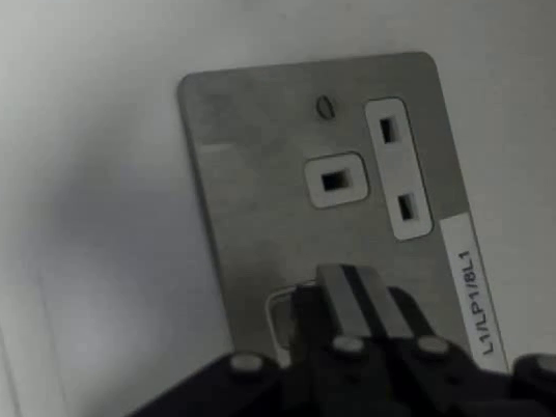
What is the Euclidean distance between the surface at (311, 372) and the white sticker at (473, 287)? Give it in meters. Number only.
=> 0.108
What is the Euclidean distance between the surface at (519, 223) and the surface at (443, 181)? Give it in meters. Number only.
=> 0.032
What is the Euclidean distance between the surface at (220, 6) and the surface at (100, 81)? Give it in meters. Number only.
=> 0.040
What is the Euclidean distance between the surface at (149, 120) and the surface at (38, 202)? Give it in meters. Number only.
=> 0.034
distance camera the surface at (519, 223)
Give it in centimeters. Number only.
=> 22.7
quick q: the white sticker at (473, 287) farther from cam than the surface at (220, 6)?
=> Yes.
